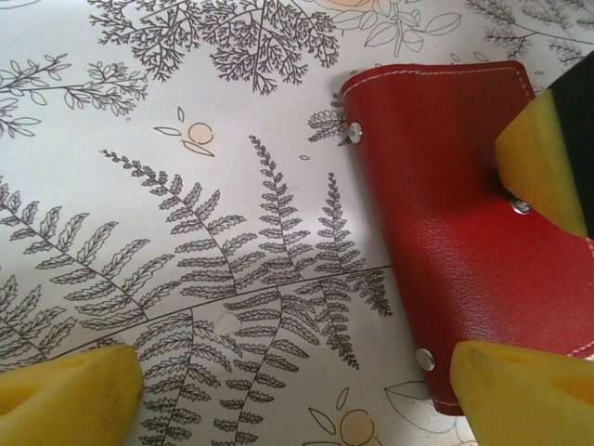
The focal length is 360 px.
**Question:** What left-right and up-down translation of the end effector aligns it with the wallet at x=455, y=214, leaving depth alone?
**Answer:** Right by 4.4 cm; up by 2.7 cm.

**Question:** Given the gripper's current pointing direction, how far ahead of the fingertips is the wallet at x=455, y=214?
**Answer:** 2.9 cm.

